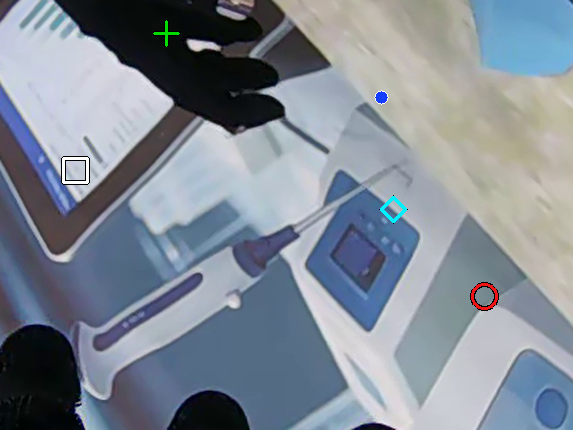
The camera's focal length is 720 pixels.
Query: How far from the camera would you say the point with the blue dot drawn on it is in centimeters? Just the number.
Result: 62.6
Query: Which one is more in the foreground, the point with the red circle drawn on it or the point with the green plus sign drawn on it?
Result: point with the green plus sign drawn on it
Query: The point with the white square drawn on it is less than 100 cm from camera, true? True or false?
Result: true
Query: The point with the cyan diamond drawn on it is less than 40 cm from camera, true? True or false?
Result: false
